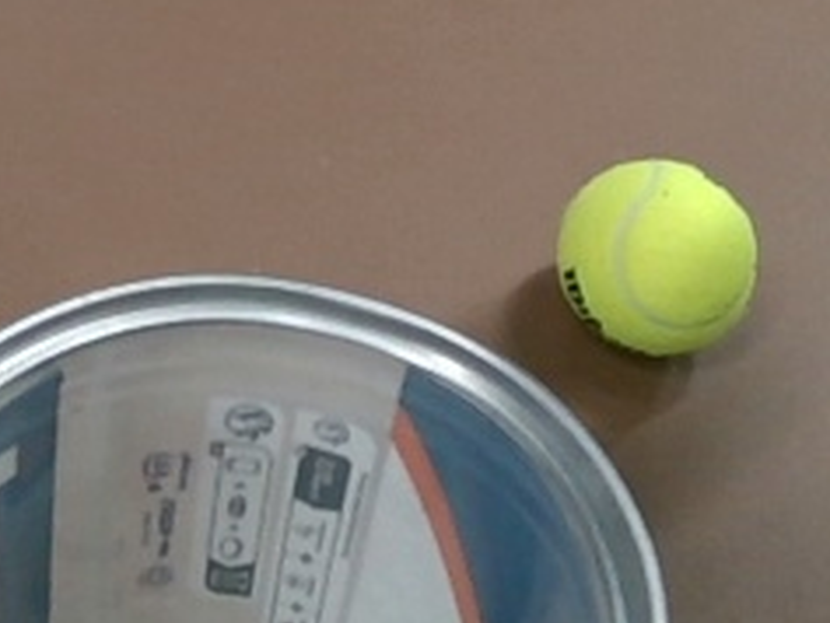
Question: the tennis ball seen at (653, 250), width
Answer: Around 2.6 inches.

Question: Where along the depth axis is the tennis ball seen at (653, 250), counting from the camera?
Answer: Around 17.6 inches.

